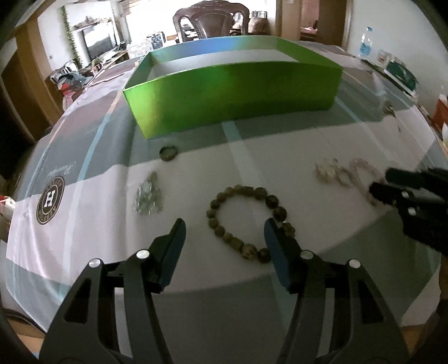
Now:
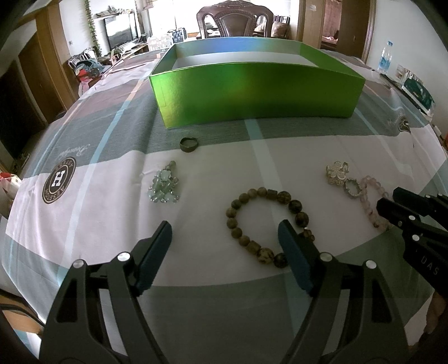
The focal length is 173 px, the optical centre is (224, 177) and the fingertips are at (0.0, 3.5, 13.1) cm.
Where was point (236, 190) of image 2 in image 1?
[215, 192]
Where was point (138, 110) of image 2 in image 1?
[118, 123]
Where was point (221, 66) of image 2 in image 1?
[196, 71]
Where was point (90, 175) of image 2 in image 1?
[79, 193]
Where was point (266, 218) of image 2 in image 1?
[246, 214]
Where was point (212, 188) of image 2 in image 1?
[193, 193]
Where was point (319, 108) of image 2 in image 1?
[297, 102]
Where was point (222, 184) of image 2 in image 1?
[201, 188]
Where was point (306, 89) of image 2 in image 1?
[282, 85]
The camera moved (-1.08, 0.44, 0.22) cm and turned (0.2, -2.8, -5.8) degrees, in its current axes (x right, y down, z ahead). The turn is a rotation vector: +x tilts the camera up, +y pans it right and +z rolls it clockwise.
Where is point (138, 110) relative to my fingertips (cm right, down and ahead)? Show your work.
Same point in image 1: (118, 123)
Lens distortion: too large to triangulate
Depth ≈ 23.3 cm
Right of the camera ≈ -13.5 cm
Down from the camera ≈ -10.6 cm
Offset = (right, down, depth) - fingertips = (-13.5, -10.6, 23.3) - (0.0, 3.5, 13.1) = (-13.5, -14.1, 10.2) cm
Between the fingers? no
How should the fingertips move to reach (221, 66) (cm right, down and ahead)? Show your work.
Same point in image 1: (196, 71)
Lens distortion: too large to triangulate
Depth ≈ 14.1 cm
Right of the camera ≈ -0.3 cm
Down from the camera ≈ -10.6 cm
Offset = (right, down, depth) - fingertips = (-0.3, -10.6, 14.1) - (0.0, 3.5, 13.1) = (-0.3, -14.1, 1.0) cm
Between the fingers? no
